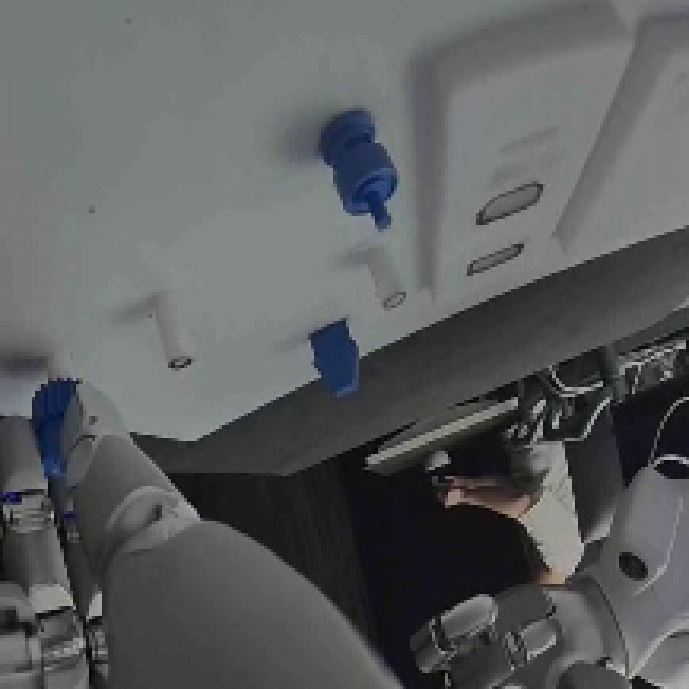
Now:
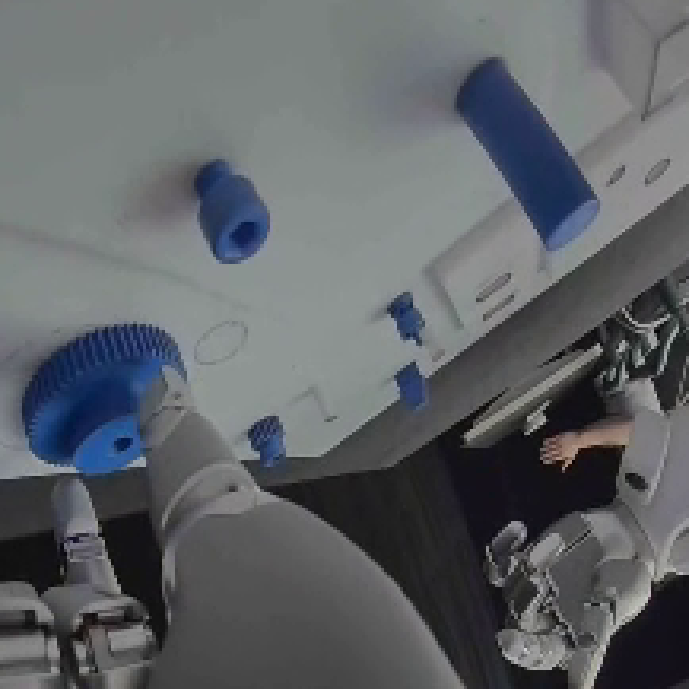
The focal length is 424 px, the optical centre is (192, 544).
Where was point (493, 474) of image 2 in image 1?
[384, 498]
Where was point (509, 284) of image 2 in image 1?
[530, 219]
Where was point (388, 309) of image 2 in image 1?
[325, 147]
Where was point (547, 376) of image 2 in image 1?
[459, 417]
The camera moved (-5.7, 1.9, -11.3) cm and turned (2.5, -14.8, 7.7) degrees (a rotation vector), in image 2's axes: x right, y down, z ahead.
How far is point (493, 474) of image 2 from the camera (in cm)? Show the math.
Match in image 1: (384, 498)
Lens distortion: too large to triangulate
Depth by eye ≈ 222.0 cm
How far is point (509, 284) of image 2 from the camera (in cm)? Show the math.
Match in image 1: (530, 219)
Lens distortion: too large to triangulate
Depth by eye ≈ 18.8 cm
